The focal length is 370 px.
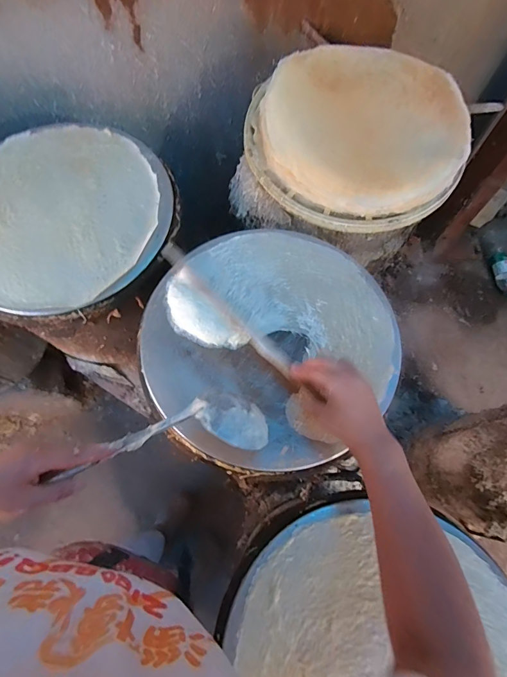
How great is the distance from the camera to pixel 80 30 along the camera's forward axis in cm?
78.4

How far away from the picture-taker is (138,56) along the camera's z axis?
85.7cm

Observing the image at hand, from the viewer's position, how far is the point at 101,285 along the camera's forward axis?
578 mm

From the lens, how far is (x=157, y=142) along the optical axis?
3.449ft

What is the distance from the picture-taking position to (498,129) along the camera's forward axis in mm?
1163

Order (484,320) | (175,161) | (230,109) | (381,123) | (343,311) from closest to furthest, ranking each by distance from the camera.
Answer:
(343,311), (381,123), (230,109), (175,161), (484,320)

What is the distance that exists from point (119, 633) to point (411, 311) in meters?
1.55

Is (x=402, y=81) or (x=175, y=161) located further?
(x=175, y=161)

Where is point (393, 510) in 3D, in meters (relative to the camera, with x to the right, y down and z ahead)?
(0.136, 0.167, 0.360)

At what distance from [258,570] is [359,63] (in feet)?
2.85

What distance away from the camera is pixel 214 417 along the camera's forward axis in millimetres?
382

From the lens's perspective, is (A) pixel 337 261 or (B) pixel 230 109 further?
(B) pixel 230 109

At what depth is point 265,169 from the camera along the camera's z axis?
2.234ft

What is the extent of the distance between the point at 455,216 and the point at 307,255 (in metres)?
1.15

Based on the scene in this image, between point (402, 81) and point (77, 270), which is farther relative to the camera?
point (402, 81)

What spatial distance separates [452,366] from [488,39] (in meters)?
1.05

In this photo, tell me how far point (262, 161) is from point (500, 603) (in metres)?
0.74

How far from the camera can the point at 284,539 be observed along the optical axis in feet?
1.56

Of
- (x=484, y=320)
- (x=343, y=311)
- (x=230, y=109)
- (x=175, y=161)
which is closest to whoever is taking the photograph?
(x=343, y=311)

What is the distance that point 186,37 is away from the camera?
0.84 metres

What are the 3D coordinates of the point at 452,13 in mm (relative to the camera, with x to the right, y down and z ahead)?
(509, -830, 945)

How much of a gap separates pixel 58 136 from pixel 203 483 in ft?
3.50

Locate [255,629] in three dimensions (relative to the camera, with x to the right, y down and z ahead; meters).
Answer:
(0.003, 0.344, 0.439)
